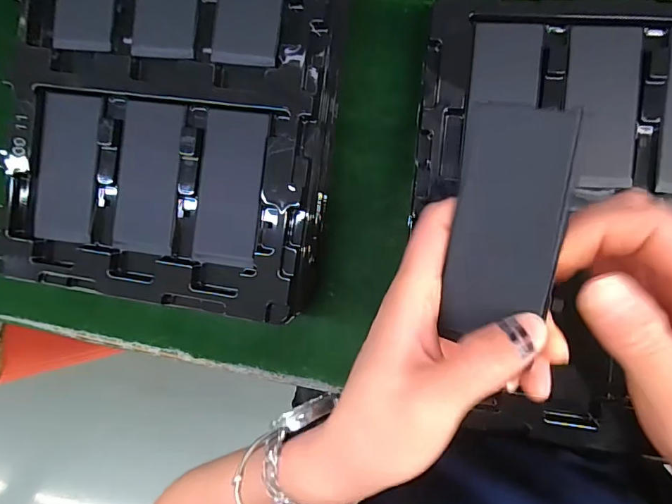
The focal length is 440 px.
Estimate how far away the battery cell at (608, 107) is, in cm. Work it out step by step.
Endpoints: (606, 26), (596, 189)
Physical size ≈ 10.0 cm
Size in pixels = √((606 - 596)² + (189 - 26)²) = 163 px
Distance = focal length × physical size / size in pixels = 440 × 10.0 / 163 = 27.0 cm
